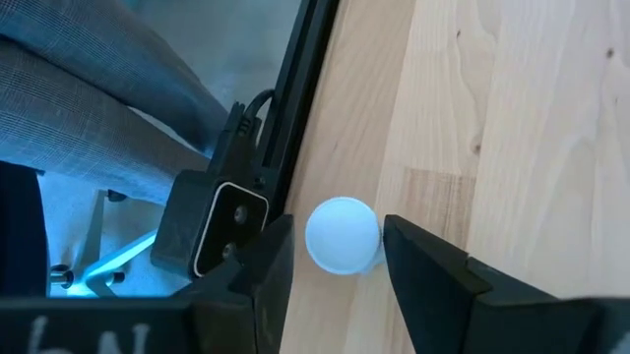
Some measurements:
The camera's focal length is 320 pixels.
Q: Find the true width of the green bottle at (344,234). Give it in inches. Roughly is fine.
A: The green bottle at (344,234) is approximately 1 inch in width.
